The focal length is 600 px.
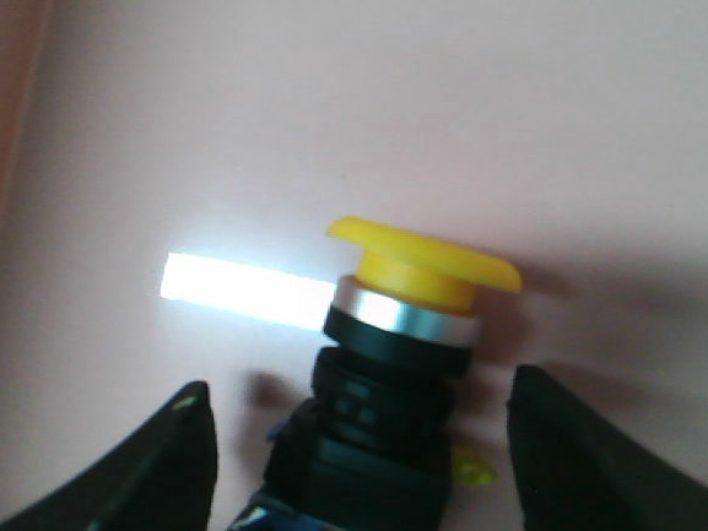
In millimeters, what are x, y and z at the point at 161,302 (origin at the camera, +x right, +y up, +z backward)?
(-46, -9, -146)

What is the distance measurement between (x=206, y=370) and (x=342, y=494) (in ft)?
0.166

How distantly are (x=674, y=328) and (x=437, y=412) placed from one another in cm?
6.0

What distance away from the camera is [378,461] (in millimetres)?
109

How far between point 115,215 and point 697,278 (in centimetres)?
13.6

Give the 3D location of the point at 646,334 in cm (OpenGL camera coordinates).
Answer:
(6.5, -1.5, -13.5)

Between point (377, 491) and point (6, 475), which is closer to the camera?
point (377, 491)

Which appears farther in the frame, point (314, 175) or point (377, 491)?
point (314, 175)

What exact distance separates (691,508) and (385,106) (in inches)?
4.13

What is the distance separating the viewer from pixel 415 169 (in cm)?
14.3

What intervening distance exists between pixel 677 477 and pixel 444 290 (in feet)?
0.164

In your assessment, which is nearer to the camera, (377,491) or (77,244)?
(377,491)

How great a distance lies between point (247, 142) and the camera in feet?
0.485

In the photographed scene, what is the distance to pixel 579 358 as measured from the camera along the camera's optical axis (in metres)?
0.136

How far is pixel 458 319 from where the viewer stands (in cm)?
11.4

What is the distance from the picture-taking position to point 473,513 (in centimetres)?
13.6

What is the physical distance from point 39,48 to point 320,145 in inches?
3.01

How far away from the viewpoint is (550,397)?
10.0 cm

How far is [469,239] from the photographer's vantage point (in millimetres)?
140

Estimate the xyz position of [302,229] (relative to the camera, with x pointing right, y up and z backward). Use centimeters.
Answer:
(-1.2, 0.9, -14.4)

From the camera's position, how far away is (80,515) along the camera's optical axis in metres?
0.072
